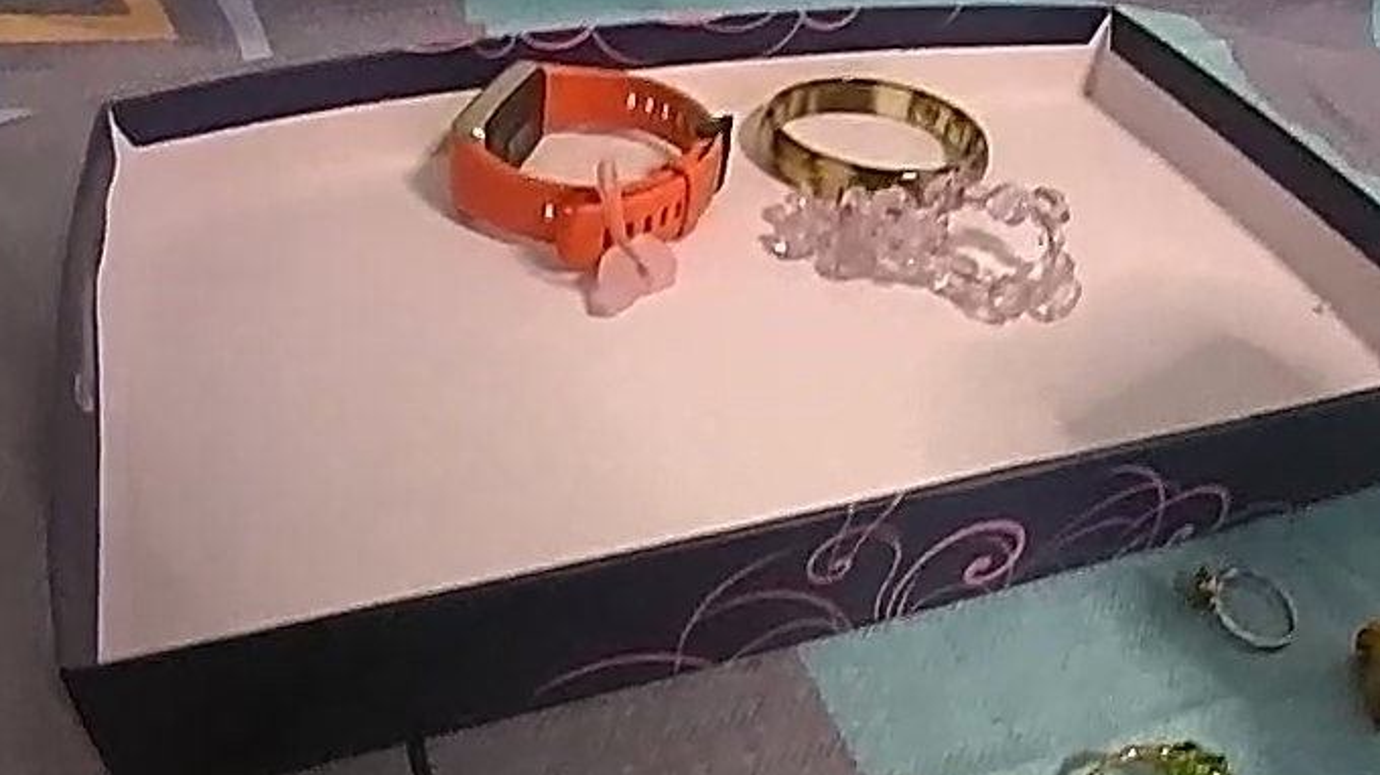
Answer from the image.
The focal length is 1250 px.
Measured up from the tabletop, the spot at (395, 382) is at 0.00 meters.
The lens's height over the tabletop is 0.16 meters.
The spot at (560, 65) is 0.02 meters above the tabletop.
